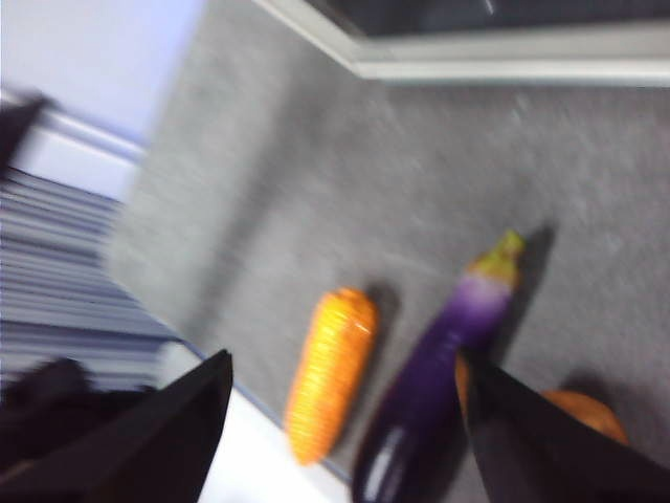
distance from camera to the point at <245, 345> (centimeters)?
46.8 centimeters
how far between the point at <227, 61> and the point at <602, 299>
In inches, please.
21.5 inches
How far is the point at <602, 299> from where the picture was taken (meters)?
0.266 meters
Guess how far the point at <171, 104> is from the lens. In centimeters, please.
71.7 centimeters
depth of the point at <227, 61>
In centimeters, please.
62.8 centimeters
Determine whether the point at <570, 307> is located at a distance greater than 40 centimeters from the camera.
No
